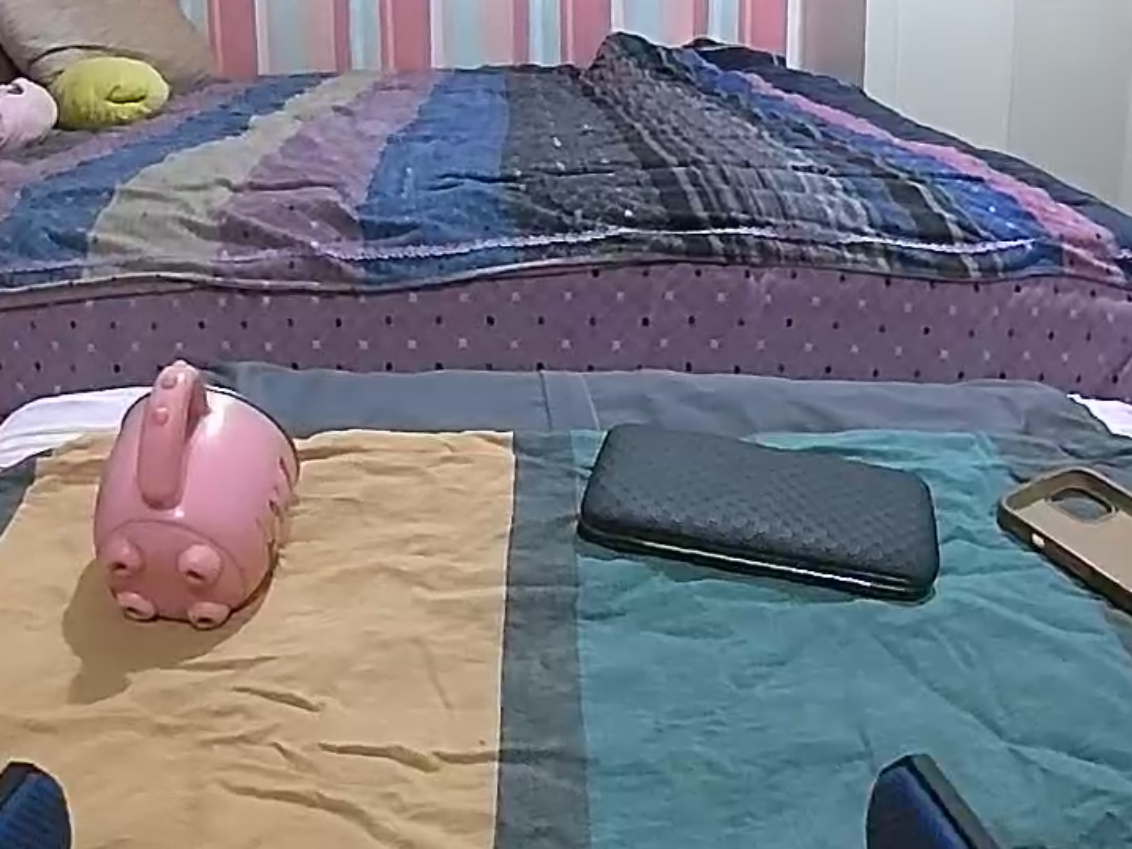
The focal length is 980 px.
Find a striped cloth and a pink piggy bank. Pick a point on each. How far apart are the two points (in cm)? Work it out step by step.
Striped cloth: pixel (307, 759), depth ~ 30.0 cm
Pink piggy bank: pixel (196, 507), depth ~ 34.2 cm
Gap across the image ~ 9.2 cm
Depth gap = 34.2 - 30.0 = 4.2 cm
Total distance = sqrt(gap across the image**2 + depth gap**2) = sqrt(9.2**2 + 4.2**2) = 10.1 cm
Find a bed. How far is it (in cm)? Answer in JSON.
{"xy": [464, 191], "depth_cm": 98.7}
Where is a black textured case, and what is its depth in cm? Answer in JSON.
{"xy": [760, 531], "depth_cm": 38.5}
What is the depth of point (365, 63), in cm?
266.9
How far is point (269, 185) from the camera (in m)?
1.06
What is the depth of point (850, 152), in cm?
117.4
